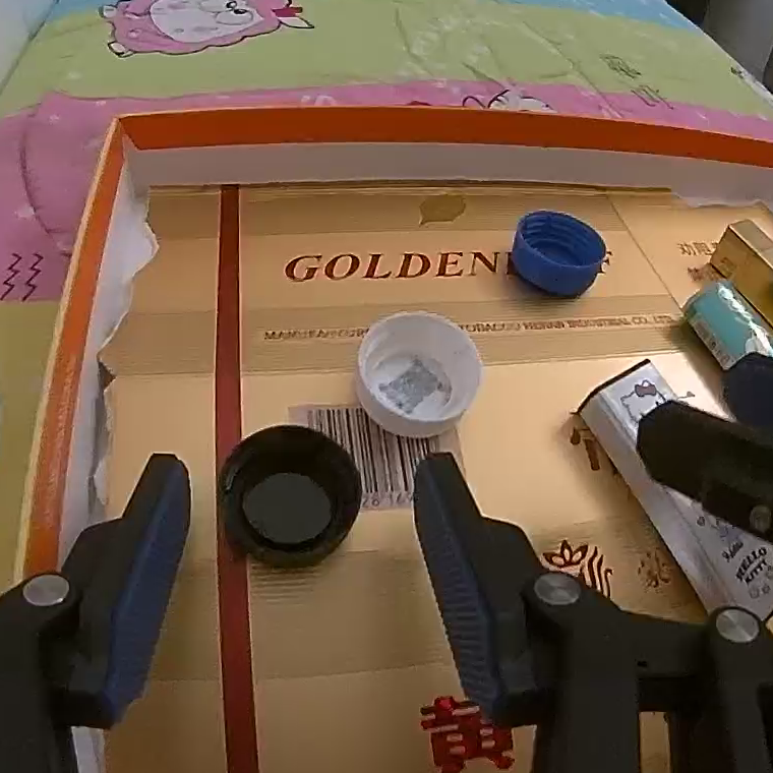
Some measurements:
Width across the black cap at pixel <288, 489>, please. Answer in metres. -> roughly 0.030 metres
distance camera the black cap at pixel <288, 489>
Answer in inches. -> roughly 5.3 inches
